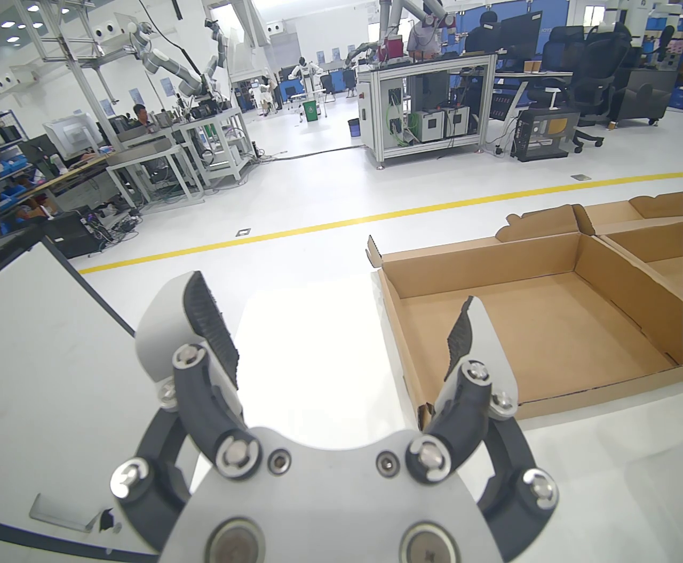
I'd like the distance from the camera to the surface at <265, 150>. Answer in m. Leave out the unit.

4.35

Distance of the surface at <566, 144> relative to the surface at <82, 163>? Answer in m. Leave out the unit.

5.43

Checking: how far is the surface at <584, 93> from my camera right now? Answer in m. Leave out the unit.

2.40

